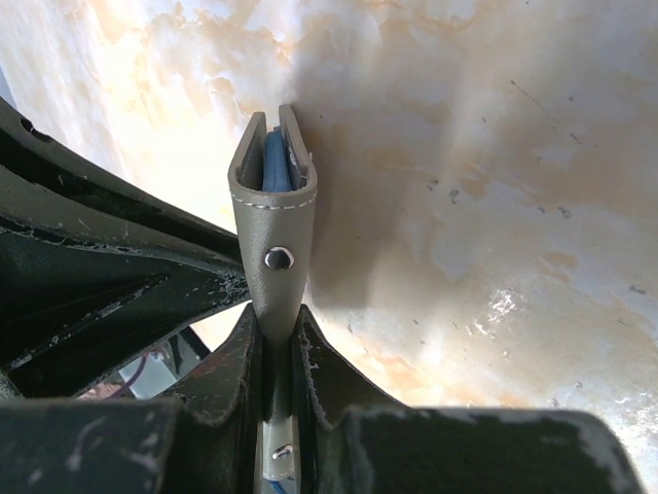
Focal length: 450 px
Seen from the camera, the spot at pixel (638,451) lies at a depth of twelve centimetres.
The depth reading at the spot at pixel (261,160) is thirteen centimetres.
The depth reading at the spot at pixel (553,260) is eleven centimetres.
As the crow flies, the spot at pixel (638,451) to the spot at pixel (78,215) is sixteen centimetres.
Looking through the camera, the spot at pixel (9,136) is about eleven centimetres away.
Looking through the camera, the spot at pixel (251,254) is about ten centimetres away.
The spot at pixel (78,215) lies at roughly eleven centimetres from the camera.
